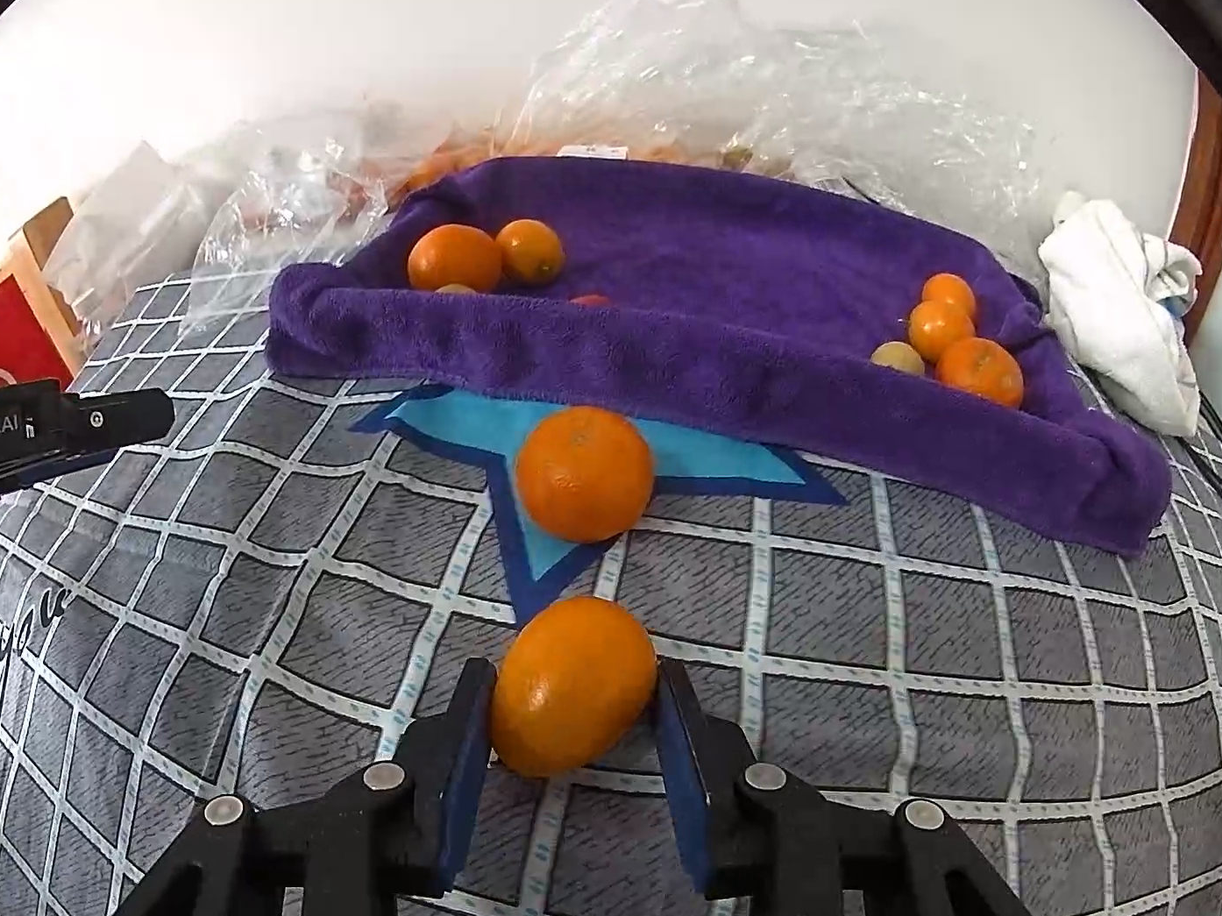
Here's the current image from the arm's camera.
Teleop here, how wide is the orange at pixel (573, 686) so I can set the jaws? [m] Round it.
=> 0.04
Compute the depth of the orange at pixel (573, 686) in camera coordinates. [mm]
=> 101
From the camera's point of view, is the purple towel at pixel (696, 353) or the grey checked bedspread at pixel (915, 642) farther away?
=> purple towel
